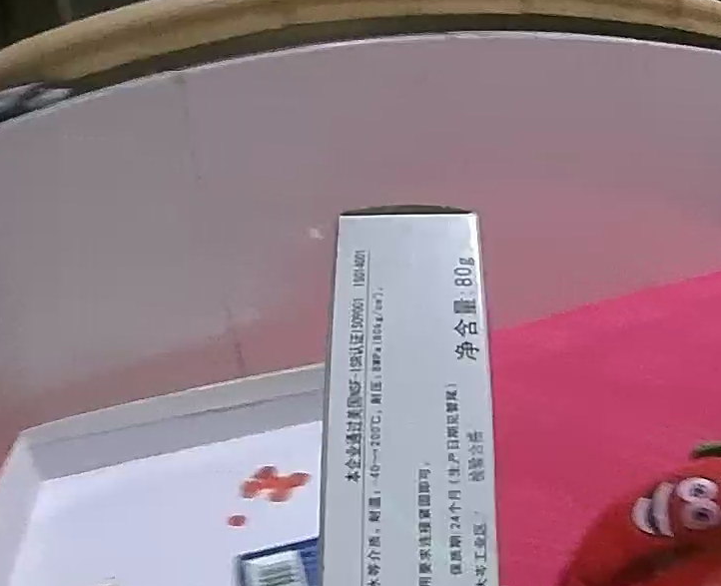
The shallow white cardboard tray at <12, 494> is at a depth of 33.6 cm.
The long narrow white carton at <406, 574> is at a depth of 8.7 cm.
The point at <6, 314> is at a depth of 37.9 cm.
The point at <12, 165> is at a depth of 35.6 cm.
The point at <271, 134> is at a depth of 41.2 cm.
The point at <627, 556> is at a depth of 23.6 cm.
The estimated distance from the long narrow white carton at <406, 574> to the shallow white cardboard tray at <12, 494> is 35.0 cm.
